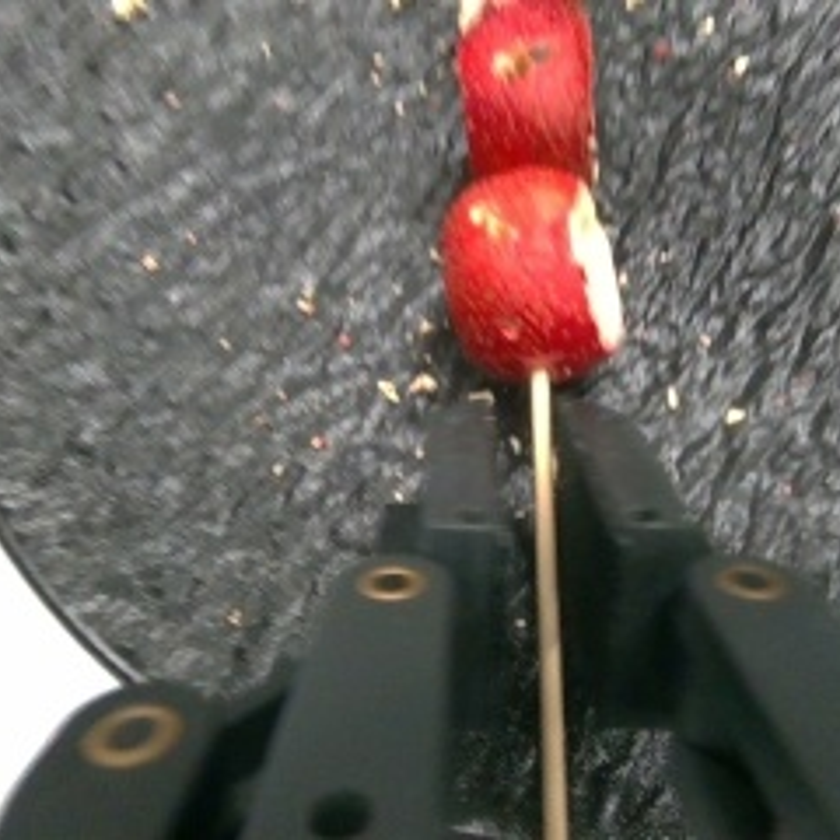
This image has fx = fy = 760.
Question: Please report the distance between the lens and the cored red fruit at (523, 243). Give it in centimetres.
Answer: It's about 9.0 centimetres away.

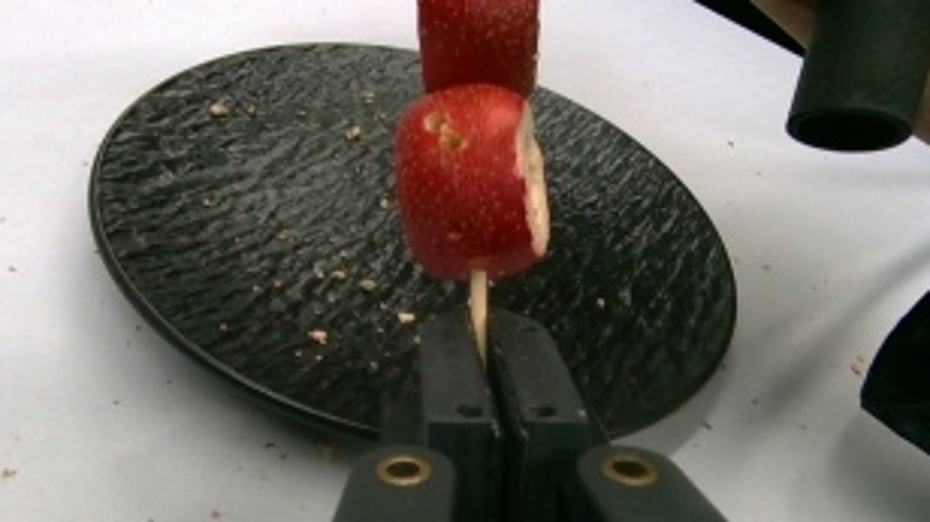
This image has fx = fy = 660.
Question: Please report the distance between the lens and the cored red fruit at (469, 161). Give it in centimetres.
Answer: It's about 8.8 centimetres away.

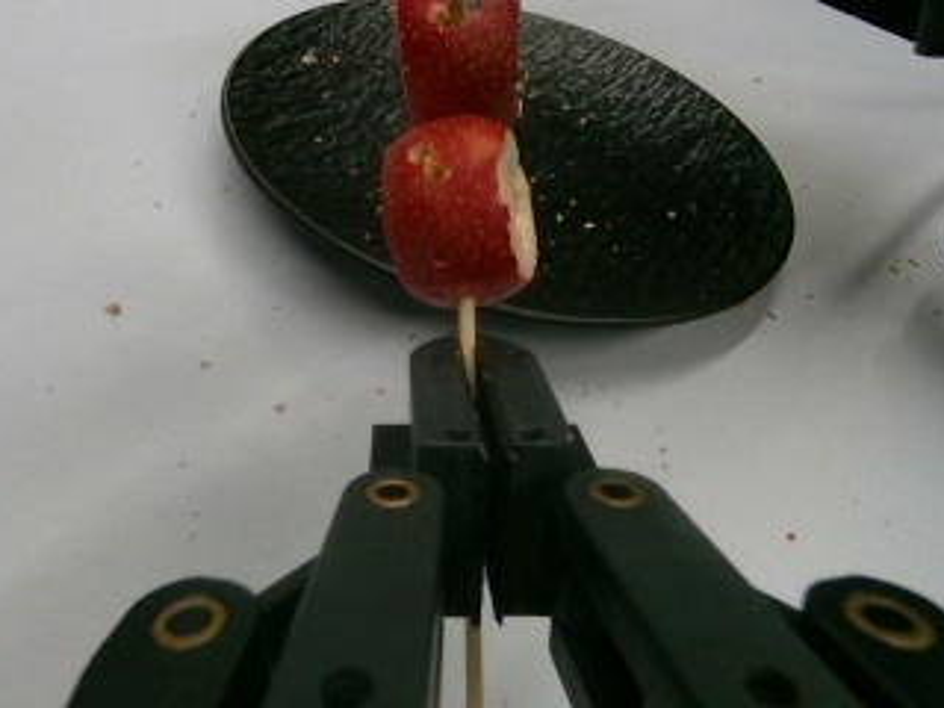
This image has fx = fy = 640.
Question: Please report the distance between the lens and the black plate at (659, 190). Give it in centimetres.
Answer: It's about 24.2 centimetres away.

